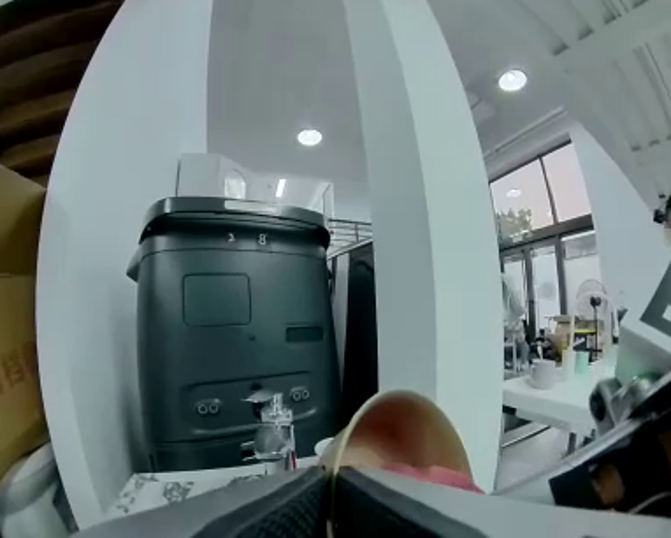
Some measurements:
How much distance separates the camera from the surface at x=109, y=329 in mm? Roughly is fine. Roughly 629 mm.
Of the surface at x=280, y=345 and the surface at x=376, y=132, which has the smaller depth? That would be the surface at x=280, y=345.
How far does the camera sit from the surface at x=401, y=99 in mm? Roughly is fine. It's roughly 626 mm from the lens.
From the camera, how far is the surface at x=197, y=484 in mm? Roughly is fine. That's 263 mm.
